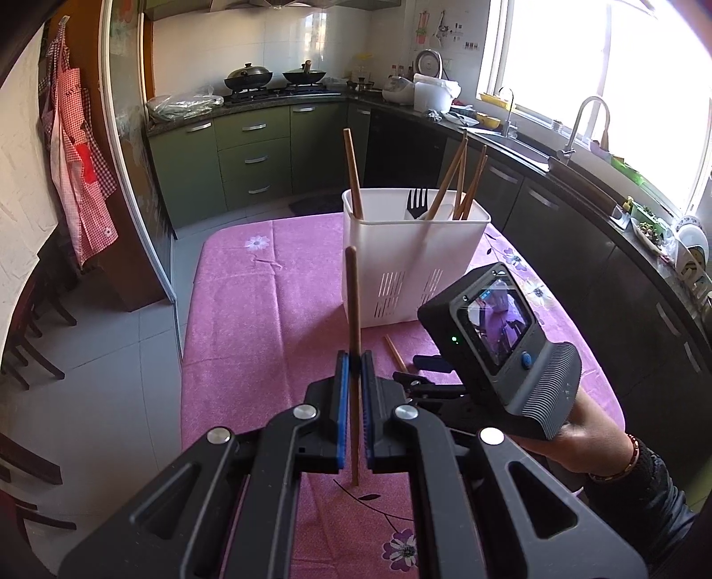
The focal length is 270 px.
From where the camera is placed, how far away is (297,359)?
30.2 centimetres

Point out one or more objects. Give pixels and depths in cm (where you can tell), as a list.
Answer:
- black fork (417, 202): 28.0 cm
- sink (525, 147): 100.9 cm
- white slotted utensil holder (412, 262): 26.3 cm
- purple flowered cloth (249, 311): 34.3 cm
- wooden chopstick (353, 303)

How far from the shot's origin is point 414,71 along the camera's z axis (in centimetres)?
136.0

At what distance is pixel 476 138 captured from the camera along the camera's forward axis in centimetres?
88.3

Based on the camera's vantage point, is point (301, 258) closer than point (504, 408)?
No

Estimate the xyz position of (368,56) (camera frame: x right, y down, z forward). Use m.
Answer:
(0.126, -1.940, 1.631)

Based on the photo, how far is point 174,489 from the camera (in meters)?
0.046

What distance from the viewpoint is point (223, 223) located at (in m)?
1.689

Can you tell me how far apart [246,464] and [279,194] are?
6.341 ft

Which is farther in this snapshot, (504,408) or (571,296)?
(571,296)

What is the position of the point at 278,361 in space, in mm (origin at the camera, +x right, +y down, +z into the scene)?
(-85, 79, 298)

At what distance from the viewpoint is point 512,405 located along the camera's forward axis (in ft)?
0.445

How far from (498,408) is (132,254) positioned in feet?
4.449

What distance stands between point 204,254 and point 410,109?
1.332 meters

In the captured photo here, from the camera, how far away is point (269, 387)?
274mm

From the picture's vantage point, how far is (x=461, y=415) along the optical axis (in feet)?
0.530

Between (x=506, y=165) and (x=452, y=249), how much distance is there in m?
0.826

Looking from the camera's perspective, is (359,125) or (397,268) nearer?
(397,268)
